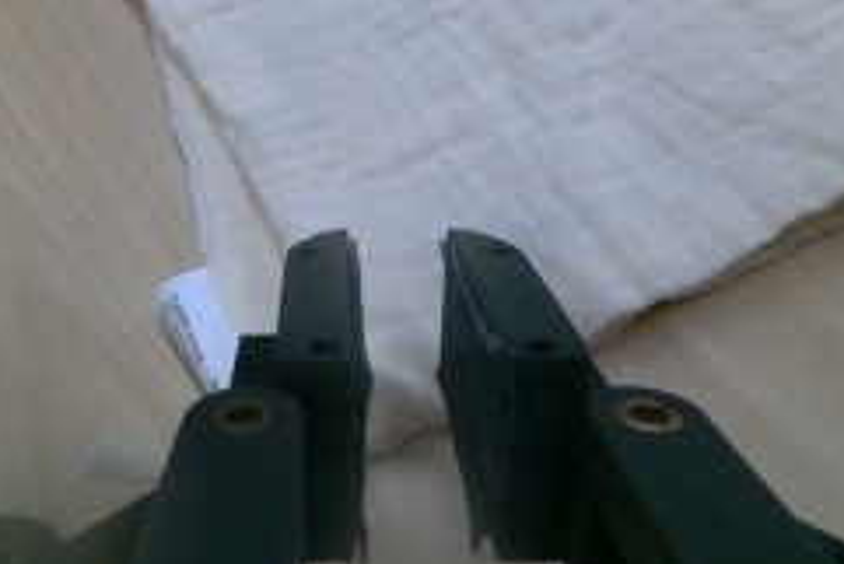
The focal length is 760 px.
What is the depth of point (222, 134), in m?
0.170
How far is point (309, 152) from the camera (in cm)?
16.1
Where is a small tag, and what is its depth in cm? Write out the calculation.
Location: (204, 341)
Endpoints: (175, 343), (226, 320)
Span in the image = sqrt((226 - 175)^2 + (343 - 320)^2) = 56 px
Physical span: about 1.1 cm
Depth = focal length * physical span / span in the image = 760 * 1.1 / 56 = 14.9 cm
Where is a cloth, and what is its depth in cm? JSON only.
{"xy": [509, 36], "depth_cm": 17.0}
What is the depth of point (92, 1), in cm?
20.8
